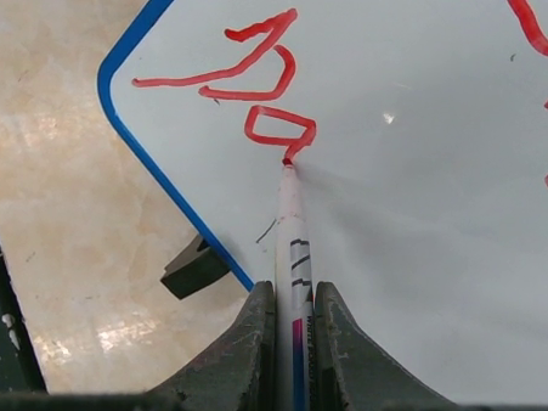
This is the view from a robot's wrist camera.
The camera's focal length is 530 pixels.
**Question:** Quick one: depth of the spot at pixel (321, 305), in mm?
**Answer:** About 116 mm

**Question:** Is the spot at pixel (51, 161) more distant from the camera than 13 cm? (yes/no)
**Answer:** Yes

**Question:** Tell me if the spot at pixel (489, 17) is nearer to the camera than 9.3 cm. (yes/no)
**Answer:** No

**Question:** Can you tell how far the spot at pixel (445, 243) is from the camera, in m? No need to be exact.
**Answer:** About 0.17 m

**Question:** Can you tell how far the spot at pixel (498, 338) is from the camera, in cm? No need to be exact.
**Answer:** About 18 cm

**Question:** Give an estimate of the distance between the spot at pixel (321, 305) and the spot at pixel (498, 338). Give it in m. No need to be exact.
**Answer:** About 0.10 m

